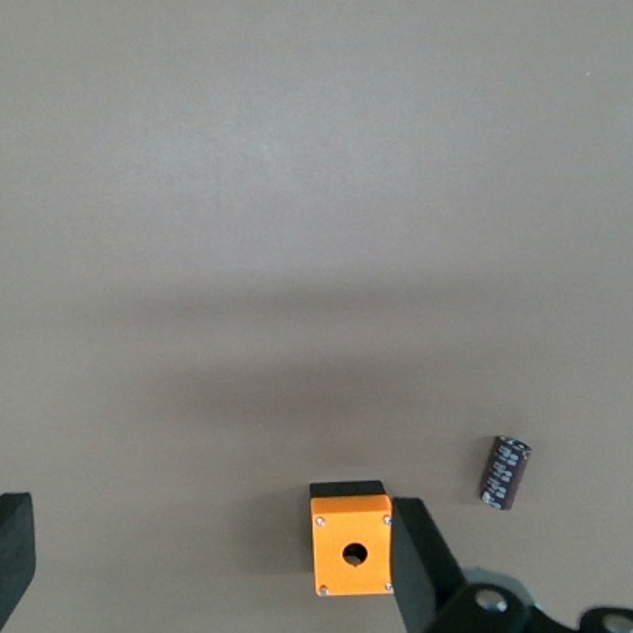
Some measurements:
(1) How big is the black capacitor along its longest side?
Solution: Estimated 0.066 m.
(2) Work out how far the table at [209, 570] is from the camera's viewpoint.
Solution: 0.602 m from the camera.
